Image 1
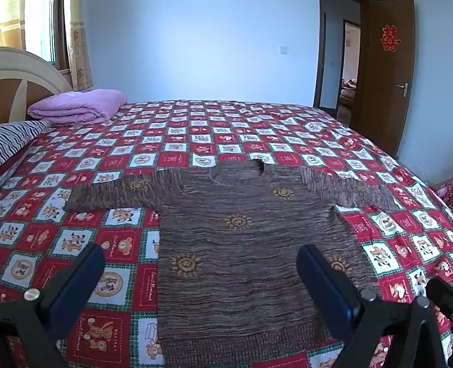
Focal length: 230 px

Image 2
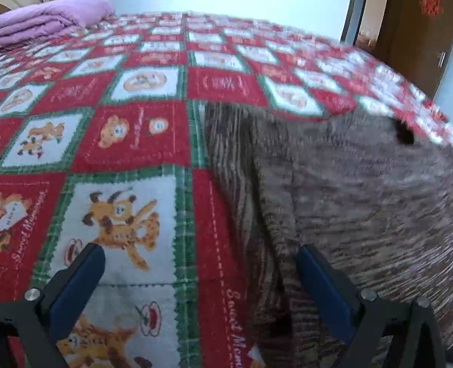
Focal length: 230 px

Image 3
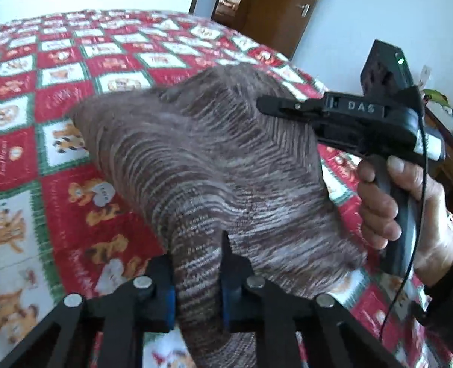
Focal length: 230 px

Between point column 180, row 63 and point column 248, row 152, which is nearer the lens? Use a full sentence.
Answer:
Depth-wise, of point column 248, row 152 and point column 180, row 63, the nearer is point column 248, row 152.
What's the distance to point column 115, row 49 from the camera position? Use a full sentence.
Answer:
Point column 115, row 49 lies at roughly 38.6 centimetres from the camera.
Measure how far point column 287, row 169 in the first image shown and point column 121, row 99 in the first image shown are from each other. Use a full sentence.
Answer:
distance from point column 287, row 169 in the first image shown to point column 121, row 99 in the first image shown is roughly 117.2 centimetres
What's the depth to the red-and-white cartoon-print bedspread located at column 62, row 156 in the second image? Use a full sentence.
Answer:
The red-and-white cartoon-print bedspread located at column 62, row 156 in the second image is at a depth of 15.2 centimetres.
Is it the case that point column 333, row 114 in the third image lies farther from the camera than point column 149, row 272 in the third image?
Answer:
yes
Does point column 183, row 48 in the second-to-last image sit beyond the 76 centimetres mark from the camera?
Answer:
no
